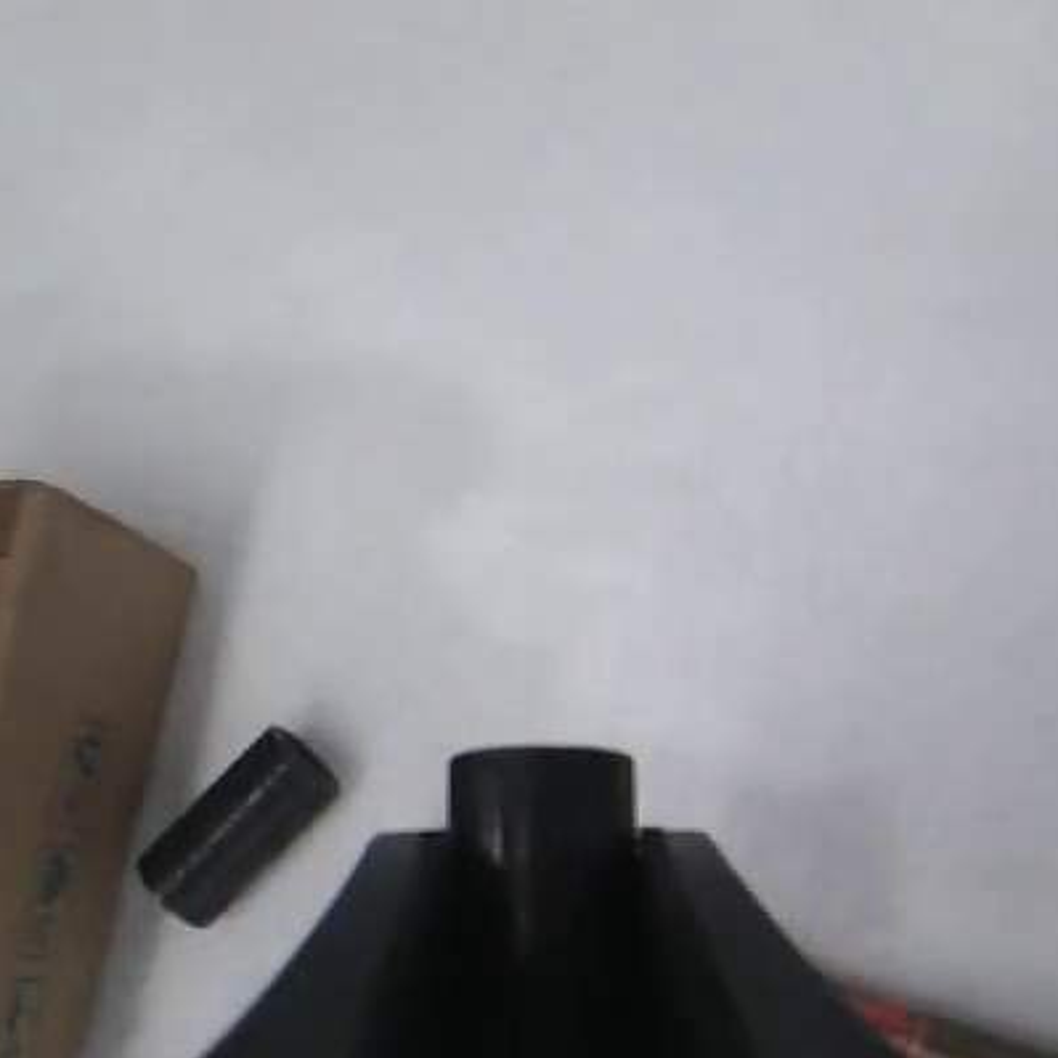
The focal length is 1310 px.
Pushing the loose sleeve @ 237,823 leftward: does that bring it nearer the image centre?
no
Of the loose sleeve @ 237,823 and the black sleeve @ 539,995, how many sit further left in the photo than the black sleeve @ 539,995: one or none?
one
